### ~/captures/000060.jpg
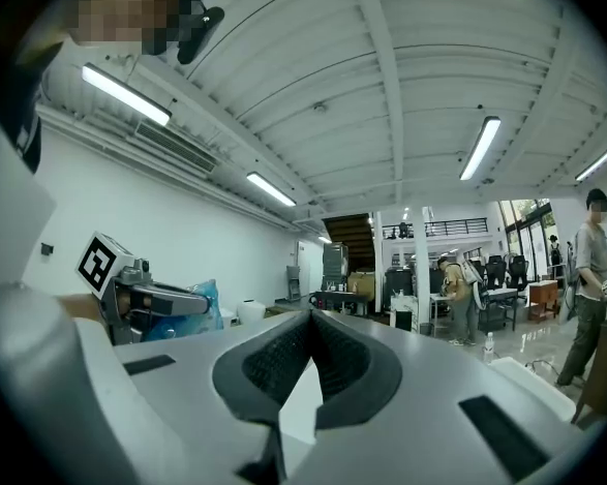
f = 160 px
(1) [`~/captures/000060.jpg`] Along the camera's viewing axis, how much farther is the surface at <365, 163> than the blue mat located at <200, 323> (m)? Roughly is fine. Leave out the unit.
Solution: 2.0
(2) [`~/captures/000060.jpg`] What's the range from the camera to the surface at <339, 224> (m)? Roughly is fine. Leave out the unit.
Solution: 4.4
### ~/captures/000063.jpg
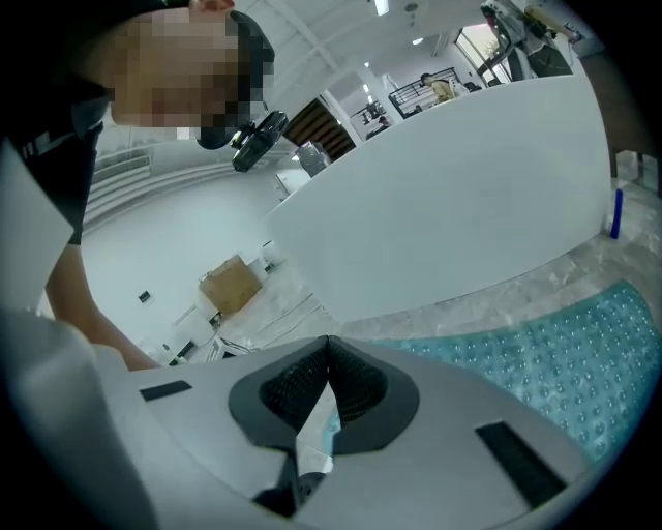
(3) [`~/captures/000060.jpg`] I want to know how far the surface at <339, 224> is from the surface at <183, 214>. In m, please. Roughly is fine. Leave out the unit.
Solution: 3.8
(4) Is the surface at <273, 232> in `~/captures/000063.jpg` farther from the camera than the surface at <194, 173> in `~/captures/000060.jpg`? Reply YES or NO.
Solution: NO
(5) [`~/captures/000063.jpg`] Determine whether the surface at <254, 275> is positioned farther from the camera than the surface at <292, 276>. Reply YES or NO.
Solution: YES
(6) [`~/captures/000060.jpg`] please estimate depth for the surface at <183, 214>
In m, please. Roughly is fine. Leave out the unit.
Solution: 2.5
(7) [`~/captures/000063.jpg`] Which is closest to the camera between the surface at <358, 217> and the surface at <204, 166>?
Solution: surface at <358, 217>
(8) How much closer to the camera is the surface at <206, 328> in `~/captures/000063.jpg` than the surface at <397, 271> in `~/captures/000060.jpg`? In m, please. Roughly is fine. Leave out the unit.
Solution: 1.3
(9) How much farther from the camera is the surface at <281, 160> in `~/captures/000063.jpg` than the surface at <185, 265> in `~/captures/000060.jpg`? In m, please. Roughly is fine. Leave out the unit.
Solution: 2.4
